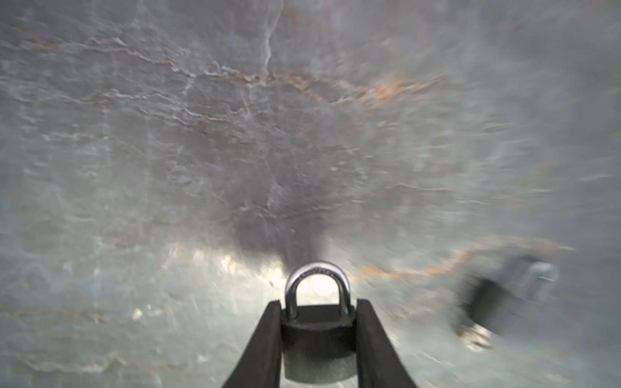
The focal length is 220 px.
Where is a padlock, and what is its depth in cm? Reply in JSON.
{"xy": [318, 333], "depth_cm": 7.9}
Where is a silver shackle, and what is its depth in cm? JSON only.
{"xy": [320, 267], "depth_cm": 8.6}
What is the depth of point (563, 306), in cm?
17.5
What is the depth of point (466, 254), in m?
0.147
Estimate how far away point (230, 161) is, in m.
0.110
